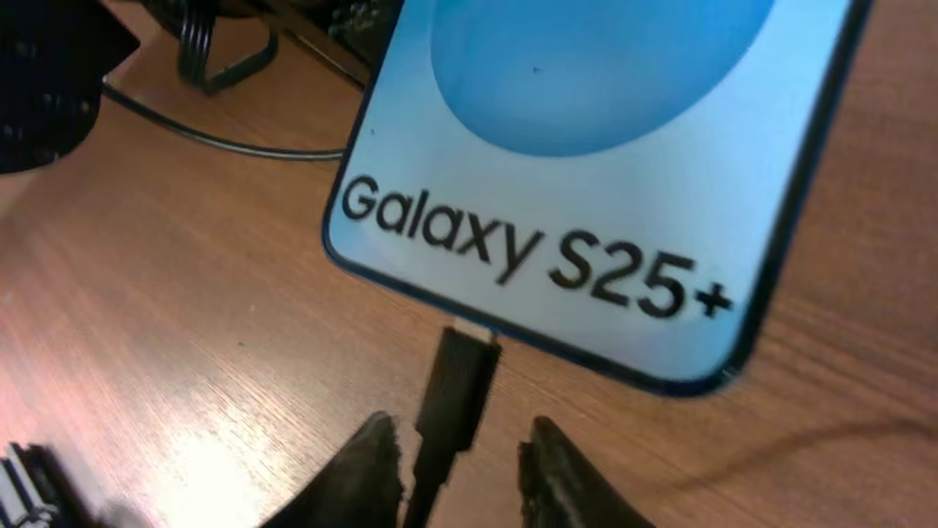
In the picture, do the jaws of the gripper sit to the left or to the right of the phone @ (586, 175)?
left
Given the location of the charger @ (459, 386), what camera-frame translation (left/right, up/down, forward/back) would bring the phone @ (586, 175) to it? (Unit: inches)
left 0.7 inches; down 1.3 inches; forward 0.2 inches
